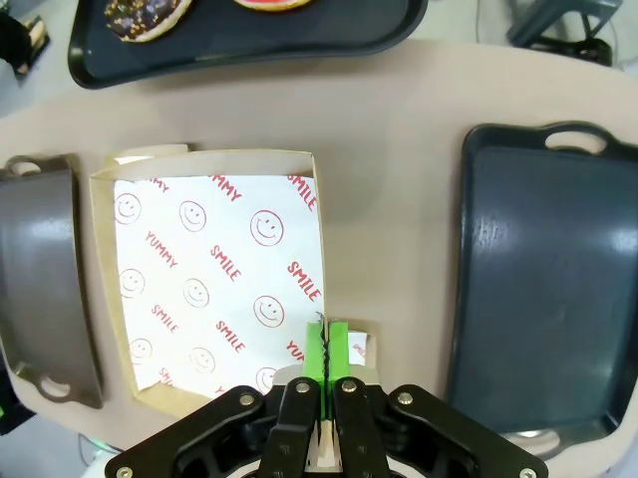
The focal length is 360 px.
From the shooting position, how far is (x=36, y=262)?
18.07 inches

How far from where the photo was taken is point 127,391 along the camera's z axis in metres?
0.465

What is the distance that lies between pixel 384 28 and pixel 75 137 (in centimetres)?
43.9

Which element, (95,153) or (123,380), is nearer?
(95,153)

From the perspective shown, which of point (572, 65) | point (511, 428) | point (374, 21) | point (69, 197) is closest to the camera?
point (374, 21)

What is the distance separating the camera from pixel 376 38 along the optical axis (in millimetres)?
244

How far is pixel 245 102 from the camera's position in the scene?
378 mm

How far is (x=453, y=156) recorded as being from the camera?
354mm

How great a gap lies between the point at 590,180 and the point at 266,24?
0.375 m

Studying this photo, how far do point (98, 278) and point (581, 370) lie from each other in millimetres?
664

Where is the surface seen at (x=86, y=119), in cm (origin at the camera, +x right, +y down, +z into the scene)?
(-33.0, -18.1, 41.3)

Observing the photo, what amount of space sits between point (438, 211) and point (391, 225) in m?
0.052

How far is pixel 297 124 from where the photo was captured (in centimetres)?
37.4

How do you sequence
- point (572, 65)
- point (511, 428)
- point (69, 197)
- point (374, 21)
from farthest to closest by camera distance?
point (69, 197)
point (511, 428)
point (572, 65)
point (374, 21)

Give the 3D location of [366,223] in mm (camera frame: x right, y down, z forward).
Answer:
(49, -25, 379)

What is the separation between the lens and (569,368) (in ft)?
1.183

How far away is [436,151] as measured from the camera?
1.170ft

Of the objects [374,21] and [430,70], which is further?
[430,70]

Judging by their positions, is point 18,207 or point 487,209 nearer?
point 487,209

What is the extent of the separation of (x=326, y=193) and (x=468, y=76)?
0.669 feet

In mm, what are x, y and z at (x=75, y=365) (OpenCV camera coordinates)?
(-402, 195, 476)

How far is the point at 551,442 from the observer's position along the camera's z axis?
14.50 inches

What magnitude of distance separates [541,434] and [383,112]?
0.459 m
